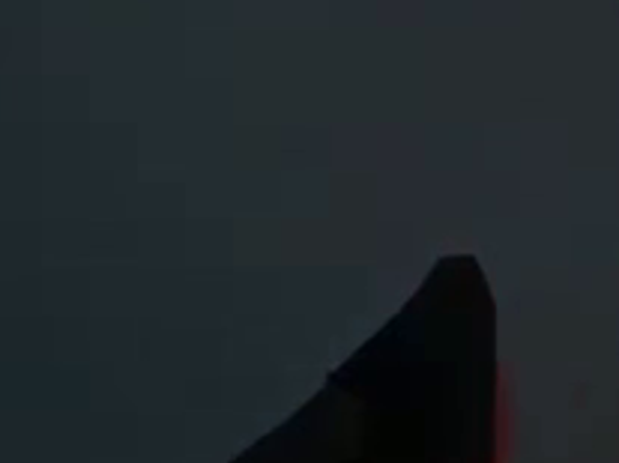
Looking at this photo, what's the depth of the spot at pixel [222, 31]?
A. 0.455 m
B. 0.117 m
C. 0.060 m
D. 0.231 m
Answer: D
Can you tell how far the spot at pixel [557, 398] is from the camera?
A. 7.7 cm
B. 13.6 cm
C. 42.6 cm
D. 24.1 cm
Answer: D
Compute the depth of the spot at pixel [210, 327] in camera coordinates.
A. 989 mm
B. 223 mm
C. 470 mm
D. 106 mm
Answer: B
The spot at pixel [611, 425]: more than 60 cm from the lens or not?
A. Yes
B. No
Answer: B
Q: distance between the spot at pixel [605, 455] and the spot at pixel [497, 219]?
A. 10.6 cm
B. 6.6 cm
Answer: B
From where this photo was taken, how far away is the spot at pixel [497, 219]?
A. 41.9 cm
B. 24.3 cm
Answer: B
